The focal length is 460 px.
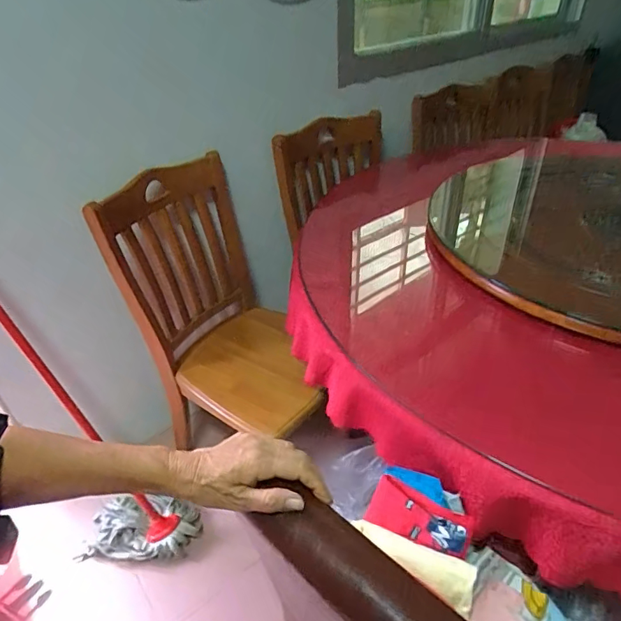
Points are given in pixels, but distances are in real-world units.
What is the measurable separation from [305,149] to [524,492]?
1.127 metres

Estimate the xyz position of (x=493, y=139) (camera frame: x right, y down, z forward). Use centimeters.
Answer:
(48.8, -45.7, 122.8)

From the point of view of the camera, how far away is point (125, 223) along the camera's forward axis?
1.031 m

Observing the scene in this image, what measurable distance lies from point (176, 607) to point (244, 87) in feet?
4.696

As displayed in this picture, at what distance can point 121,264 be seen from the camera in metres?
1.051

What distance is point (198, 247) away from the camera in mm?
1248

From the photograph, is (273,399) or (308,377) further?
(273,399)

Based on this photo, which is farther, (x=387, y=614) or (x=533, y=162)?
(x=533, y=162)

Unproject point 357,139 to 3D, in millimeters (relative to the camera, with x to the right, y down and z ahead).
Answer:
(141, -515, 1384)

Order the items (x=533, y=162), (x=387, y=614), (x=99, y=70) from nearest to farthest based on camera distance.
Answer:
(x=387, y=614) → (x=99, y=70) → (x=533, y=162)

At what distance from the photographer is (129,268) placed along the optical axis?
105.7 centimetres

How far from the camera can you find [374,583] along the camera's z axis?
0.375 meters

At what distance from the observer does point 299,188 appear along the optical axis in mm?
1423

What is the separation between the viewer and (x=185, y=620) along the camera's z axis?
1085mm

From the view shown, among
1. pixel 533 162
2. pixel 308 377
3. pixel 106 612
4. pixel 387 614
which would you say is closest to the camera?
pixel 387 614

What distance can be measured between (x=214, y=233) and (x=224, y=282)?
0.460 ft

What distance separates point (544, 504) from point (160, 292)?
93.0cm

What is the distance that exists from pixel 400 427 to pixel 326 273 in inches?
45.09

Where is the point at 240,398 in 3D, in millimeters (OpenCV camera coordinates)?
(-165, 208, 1085)

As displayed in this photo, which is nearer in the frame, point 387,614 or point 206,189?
point 387,614

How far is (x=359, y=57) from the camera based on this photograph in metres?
1.547

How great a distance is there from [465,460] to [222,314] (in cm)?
88.8

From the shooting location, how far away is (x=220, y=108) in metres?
1.463
